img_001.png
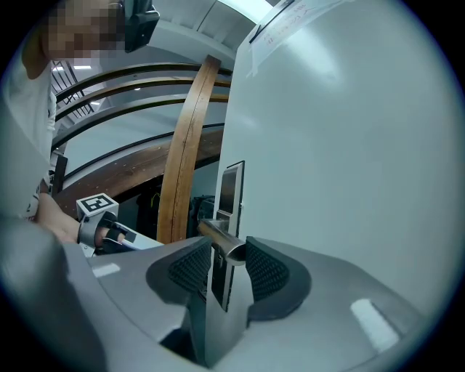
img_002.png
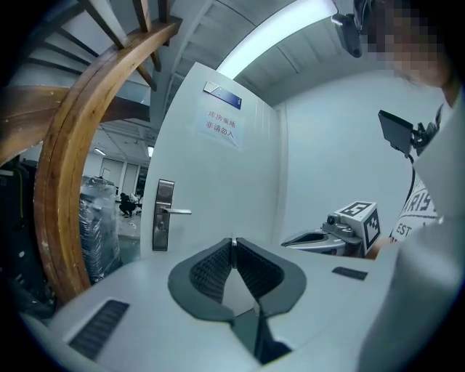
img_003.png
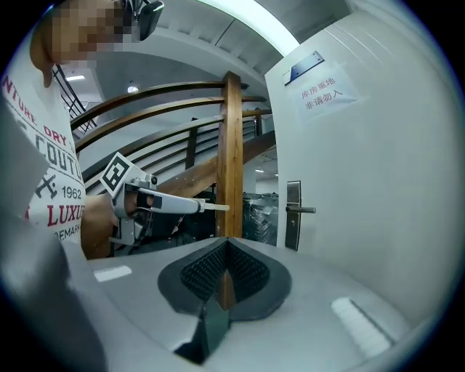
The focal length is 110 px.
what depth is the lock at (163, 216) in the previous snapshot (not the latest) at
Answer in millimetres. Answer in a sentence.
The camera is separated from the lock at (163, 216) in the previous snapshot (not the latest) by 443 millimeters.

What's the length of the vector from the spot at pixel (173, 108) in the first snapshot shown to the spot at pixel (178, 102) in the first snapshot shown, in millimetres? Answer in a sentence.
A string stretched from the spot at pixel (173, 108) in the first snapshot shown to the spot at pixel (178, 102) in the first snapshot shown would measure 1750 millimeters.

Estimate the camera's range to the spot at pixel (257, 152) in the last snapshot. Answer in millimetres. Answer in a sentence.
The camera is separated from the spot at pixel (257, 152) in the last snapshot by 1178 millimeters.

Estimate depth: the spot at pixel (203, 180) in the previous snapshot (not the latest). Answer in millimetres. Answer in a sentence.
The camera is separated from the spot at pixel (203, 180) in the previous snapshot (not the latest) by 559 millimeters.

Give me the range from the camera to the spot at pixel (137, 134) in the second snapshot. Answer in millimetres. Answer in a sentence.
From where the picture was taken, the spot at pixel (137, 134) in the second snapshot is about 2048 millimeters away.

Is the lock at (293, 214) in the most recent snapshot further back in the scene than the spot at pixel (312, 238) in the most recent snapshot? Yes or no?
yes

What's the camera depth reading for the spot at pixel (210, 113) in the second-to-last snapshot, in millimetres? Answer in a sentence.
The spot at pixel (210, 113) in the second-to-last snapshot sits 578 millimeters from the camera.

